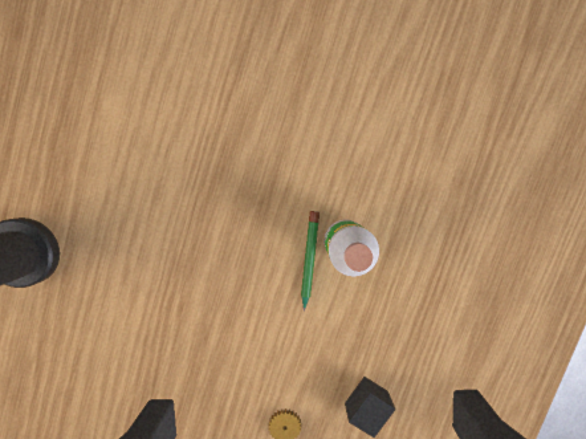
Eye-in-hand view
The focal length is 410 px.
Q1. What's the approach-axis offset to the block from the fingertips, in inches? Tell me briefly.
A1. Approx. 14.4 inches.

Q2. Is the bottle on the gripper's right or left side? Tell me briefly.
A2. Right, that's it.

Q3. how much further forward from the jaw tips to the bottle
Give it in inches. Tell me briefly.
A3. 11.6 inches from the fingertips.

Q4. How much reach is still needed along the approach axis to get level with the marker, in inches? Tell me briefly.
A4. The marker: 15.7 inches.

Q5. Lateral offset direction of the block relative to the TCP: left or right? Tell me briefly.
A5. Right for the block.

